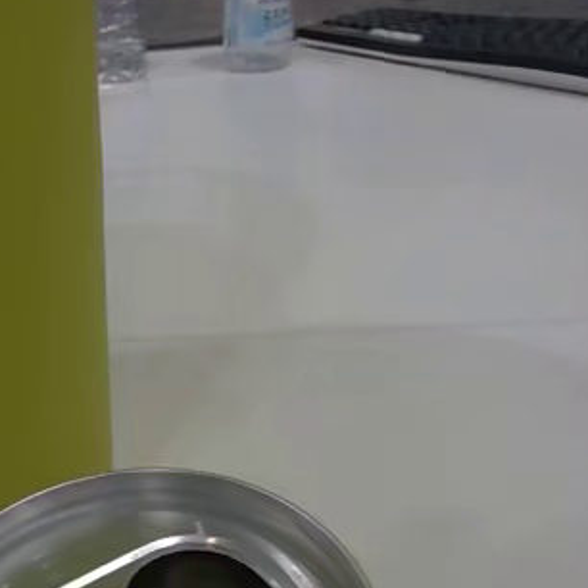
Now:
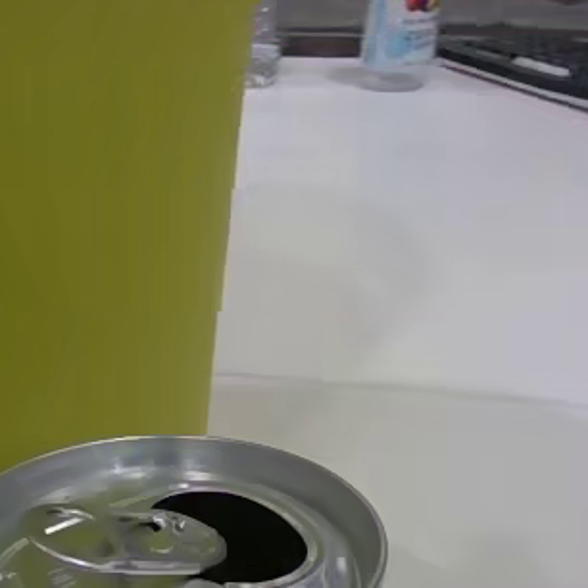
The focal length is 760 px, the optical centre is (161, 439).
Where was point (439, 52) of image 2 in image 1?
[297, 32]
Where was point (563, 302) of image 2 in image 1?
[449, 236]
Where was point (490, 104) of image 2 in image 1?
[353, 73]
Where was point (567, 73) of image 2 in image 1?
[421, 38]
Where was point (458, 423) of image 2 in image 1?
[365, 357]
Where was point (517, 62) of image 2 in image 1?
[373, 33]
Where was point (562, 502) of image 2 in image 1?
[476, 415]
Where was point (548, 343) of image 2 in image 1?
[440, 274]
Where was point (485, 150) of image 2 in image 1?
[354, 113]
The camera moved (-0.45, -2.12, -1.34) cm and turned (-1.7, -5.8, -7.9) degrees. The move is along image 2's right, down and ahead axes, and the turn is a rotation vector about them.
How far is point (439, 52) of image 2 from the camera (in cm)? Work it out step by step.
In image 1: (297, 32)
Lens distortion: too large to triangulate
Depth ~ 72.2 cm
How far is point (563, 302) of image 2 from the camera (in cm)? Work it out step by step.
In image 1: (449, 236)
Lens distortion: too large to triangulate
Depth ~ 37.3 cm
